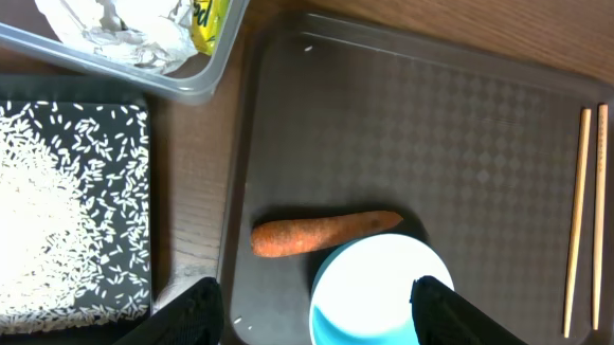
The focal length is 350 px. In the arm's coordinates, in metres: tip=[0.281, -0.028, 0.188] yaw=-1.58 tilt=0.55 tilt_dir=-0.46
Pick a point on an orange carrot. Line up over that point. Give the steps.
Orange carrot: pixel (285, 237)
Where the gripper would land: (253, 220)
Offset right in the picture ≈ 0.021 m
Offset up in the picture ≈ -0.010 m
Picture right, in the arm's axes = (cos(yaw), sin(yaw)) = (cos(-1.58), sin(-1.58)) = (-0.009, -1.000)
Picture up, in the arm's axes = (-sin(yaw), cos(yaw)) = (1.000, -0.009)
Move = offset right · picture right + offset up · picture up = 0.021 · (-0.009, -1.000) + (-0.010) · (1.000, -0.009) = (-0.010, -0.021) m
New position = tip + move = (0.281, -0.028) + (-0.010, -0.021) = (0.271, -0.049) m
Length of the move = √((-0.010)² + (-0.021)²) = 0.023 m
Lined up before moving (within 0.02 m)? 0.023 ≥ 0.02, so no
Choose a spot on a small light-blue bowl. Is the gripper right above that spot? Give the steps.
Small light-blue bowl: pixel (362, 331)
Where the gripper would land: (253, 220)
Offset right in the picture ≈ 0.097 m
Offset up in the picture ≈ -0.100 m
Picture right, in the arm's axes = (cos(yaw), sin(yaw)) = (cos(-1.58), sin(-1.58)) = (-0.009, -1.000)
Picture up, in the arm's axes = (-sin(yaw), cos(yaw)) = (1.000, -0.009)
Move = offset right · picture right + offset up · picture up = 0.097 · (-0.009, -1.000) + (-0.100) · (1.000, -0.009) = (-0.101, -0.096) m
New position = tip + move = (0.281, -0.028) + (-0.101, -0.096) = (0.180, -0.124) m
Length of the move = √((-0.101)² + (-0.096)²) = 0.139 m
Lined up (within 0.02 m)? 0.139 ≥ 0.02, so no
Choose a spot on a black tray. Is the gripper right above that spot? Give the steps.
Black tray: pixel (419, 126)
Where the gripper would land: (253, 220)
Offset right in the picture ≈ 0.151 m
Offset up in the picture ≈ 0.085 m
Picture right, in the arm's axes = (cos(yaw), sin(yaw)) = (cos(-1.58), sin(-1.58)) = (-0.009, -1.000)
Picture up, in the arm's axes = (-sin(yaw), cos(yaw)) = (1.000, -0.009)
Move = offset right · picture right + offset up · picture up = 0.151 · (-0.009, -1.000) + 0.085 · (1.000, -0.009) = (0.084, -0.152) m
New position = tip + move = (0.281, -0.028) + (0.084, -0.152) = (0.365, -0.180) m
Length of the move = √(0.084² + (-0.152)²) = 0.174 m
Lined up (within 0.02 m)? 0.174 ≥ 0.02, so no
